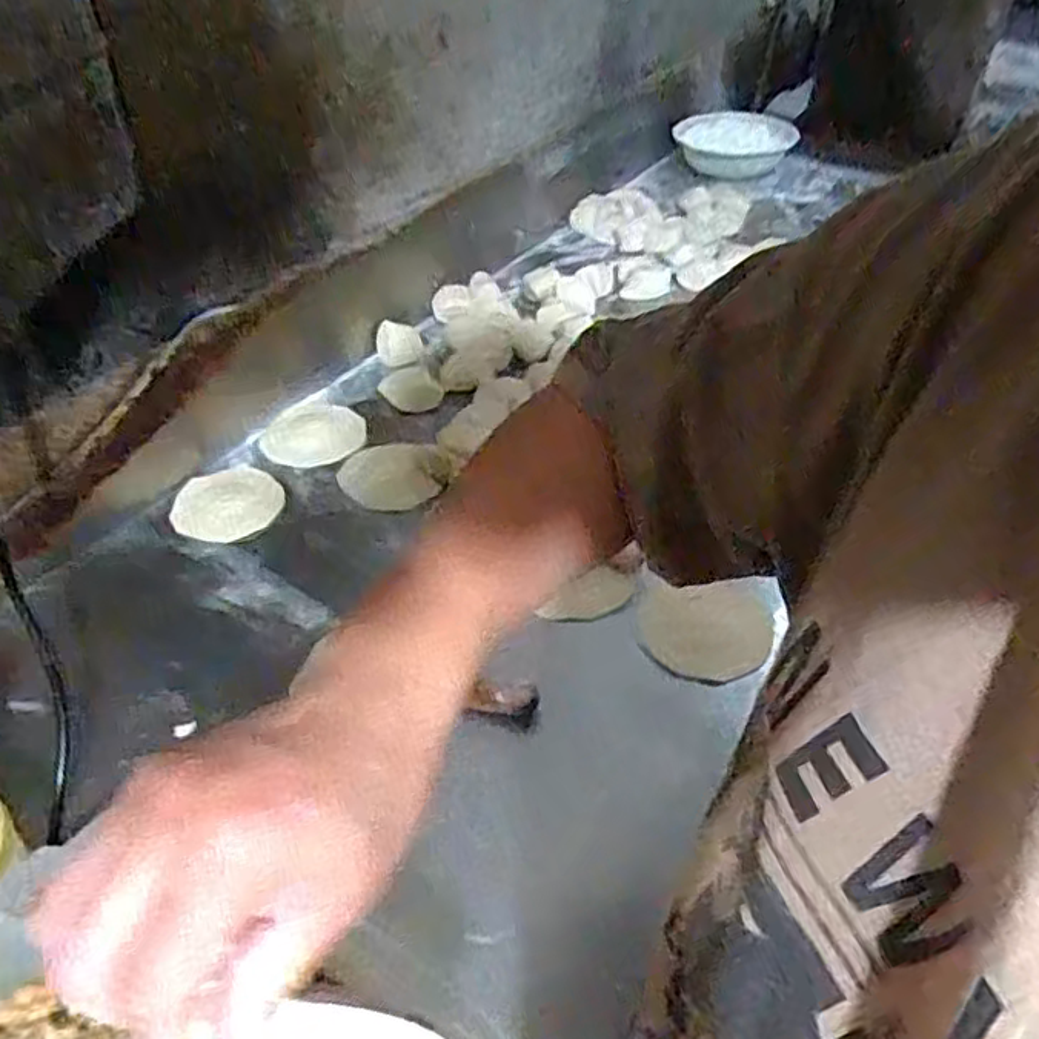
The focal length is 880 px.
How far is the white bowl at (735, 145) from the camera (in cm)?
151.2
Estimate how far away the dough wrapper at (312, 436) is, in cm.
99.3
